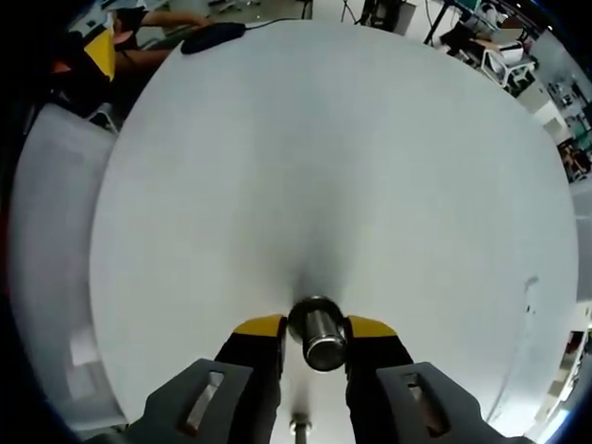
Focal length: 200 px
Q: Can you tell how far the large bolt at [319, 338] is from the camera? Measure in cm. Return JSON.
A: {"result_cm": 7.1}
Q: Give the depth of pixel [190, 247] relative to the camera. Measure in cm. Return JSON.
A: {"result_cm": 14.5}
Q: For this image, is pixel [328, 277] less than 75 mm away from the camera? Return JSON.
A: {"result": false}
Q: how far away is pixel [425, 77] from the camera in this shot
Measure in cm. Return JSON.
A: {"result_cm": 18.7}
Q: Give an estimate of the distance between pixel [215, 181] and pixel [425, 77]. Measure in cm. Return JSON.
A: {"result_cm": 29.8}
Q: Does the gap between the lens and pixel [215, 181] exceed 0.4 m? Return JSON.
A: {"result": false}
